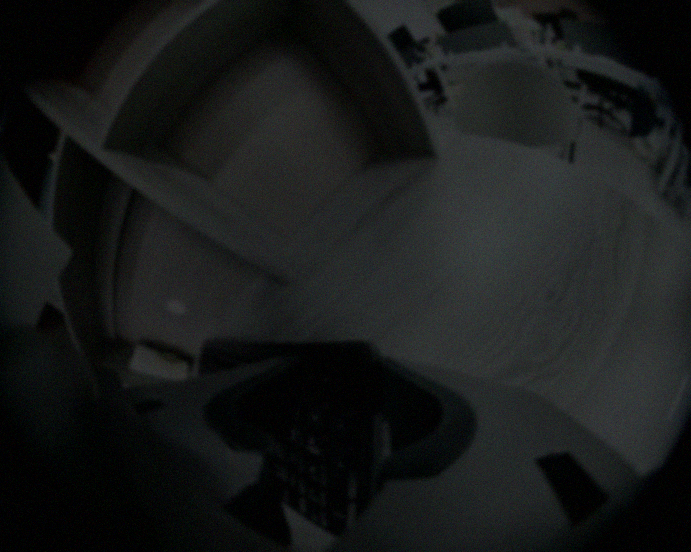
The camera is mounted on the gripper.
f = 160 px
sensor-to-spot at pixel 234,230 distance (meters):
0.17
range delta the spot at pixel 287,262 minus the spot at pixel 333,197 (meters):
-0.04
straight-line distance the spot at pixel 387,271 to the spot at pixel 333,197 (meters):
0.19
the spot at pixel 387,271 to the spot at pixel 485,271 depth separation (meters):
0.05
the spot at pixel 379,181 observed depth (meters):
0.21
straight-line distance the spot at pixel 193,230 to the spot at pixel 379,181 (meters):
0.32
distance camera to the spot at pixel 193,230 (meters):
0.22
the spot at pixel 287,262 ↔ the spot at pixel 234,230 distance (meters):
0.08
